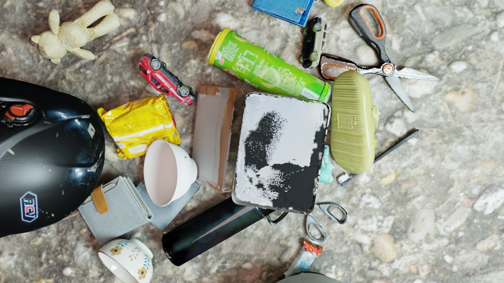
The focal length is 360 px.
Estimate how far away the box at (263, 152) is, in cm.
59.8
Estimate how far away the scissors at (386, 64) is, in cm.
66.7
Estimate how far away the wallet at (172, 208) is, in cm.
70.4
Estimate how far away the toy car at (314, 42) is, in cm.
64.9
